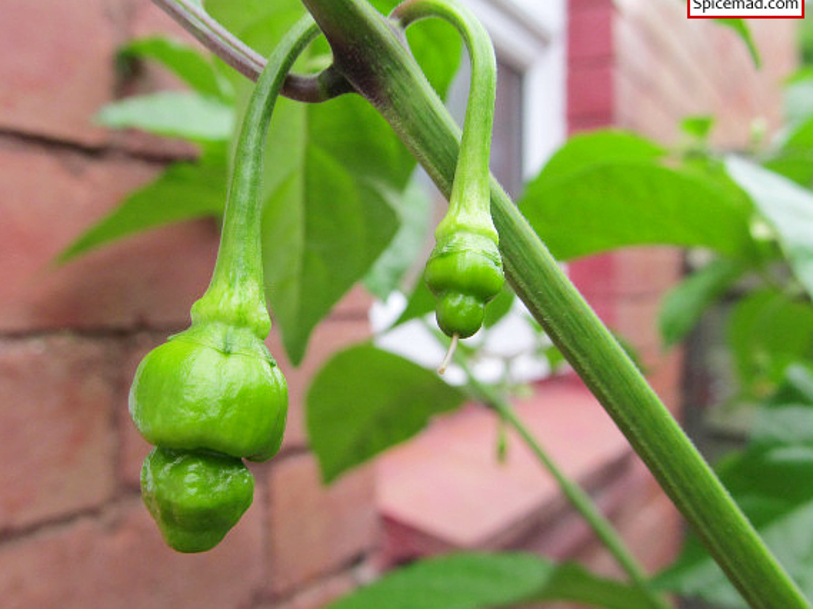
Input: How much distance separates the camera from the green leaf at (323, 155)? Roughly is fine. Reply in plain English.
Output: The green leaf at (323, 155) sits 207 millimetres from the camera.
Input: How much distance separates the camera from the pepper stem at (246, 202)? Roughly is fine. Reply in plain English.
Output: The pepper stem at (246, 202) sits 141 millimetres from the camera.
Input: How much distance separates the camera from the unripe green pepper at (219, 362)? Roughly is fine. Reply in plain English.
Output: The unripe green pepper at (219, 362) sits 137 millimetres from the camera.
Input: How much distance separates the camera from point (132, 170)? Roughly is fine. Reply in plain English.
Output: Point (132, 170) sits 302 millimetres from the camera.
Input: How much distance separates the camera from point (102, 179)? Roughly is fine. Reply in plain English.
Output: Point (102, 179) sits 292 millimetres from the camera.
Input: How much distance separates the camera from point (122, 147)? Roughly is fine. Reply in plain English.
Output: Point (122, 147) sits 298 millimetres from the camera.
